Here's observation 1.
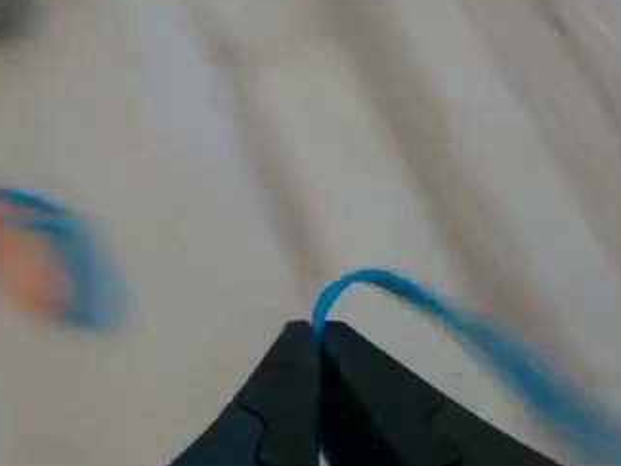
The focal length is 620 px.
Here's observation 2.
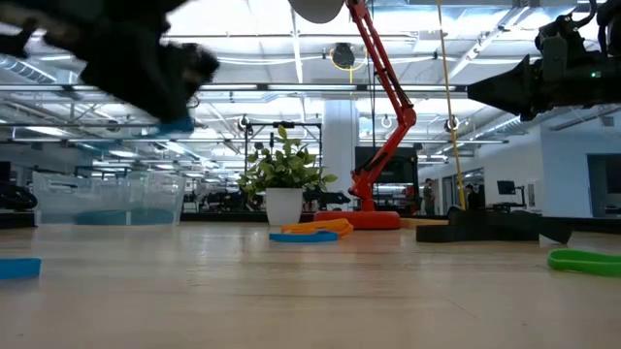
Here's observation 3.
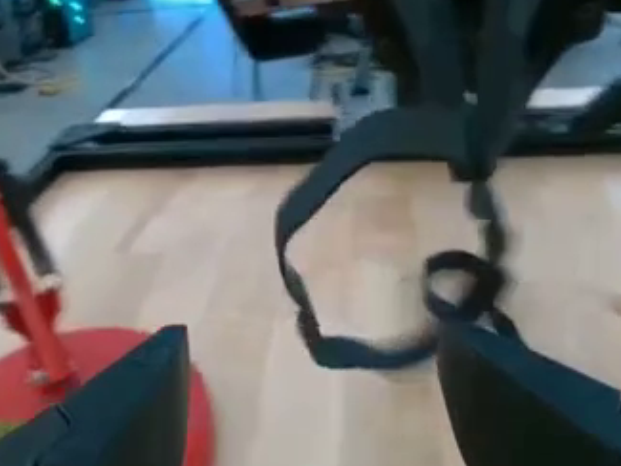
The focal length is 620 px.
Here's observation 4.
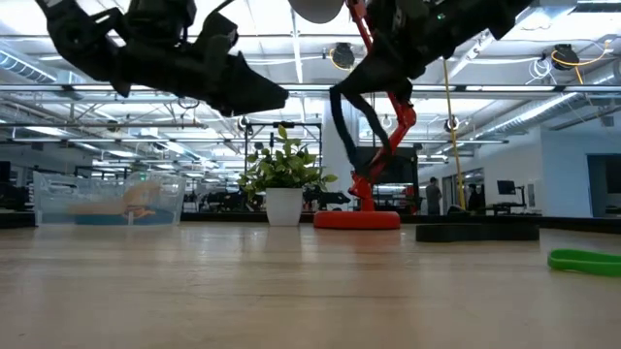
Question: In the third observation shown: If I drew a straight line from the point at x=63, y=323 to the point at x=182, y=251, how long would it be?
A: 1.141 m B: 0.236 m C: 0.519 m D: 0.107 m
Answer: D

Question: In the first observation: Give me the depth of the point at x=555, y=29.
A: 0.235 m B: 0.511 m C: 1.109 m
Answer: A

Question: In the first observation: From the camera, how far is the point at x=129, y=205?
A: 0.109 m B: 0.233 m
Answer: B

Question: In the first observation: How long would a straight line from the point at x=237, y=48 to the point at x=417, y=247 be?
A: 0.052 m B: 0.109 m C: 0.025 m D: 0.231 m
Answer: B

